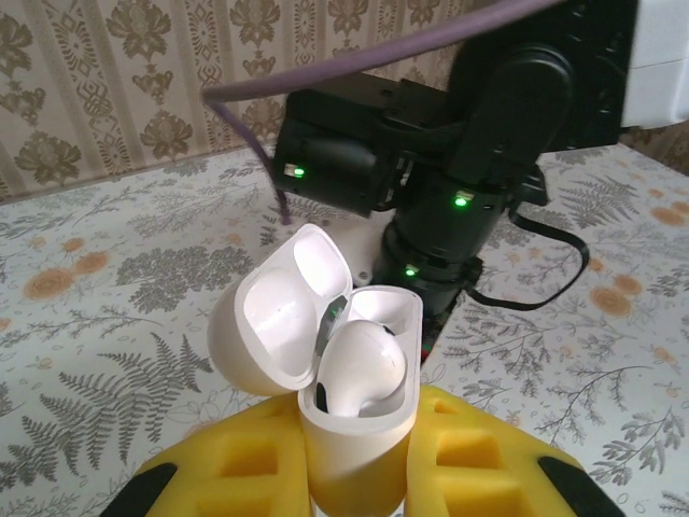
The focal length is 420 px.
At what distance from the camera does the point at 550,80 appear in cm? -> 14.8 cm.
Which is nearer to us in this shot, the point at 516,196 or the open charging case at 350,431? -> The open charging case at 350,431.
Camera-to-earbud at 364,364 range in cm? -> 6.9 cm.
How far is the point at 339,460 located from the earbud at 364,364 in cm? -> 1.6 cm.
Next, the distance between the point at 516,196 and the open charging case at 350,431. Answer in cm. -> 17.2 cm.
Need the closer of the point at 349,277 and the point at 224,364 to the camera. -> The point at 224,364.
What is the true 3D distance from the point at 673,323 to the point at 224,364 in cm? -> 49.5 cm.
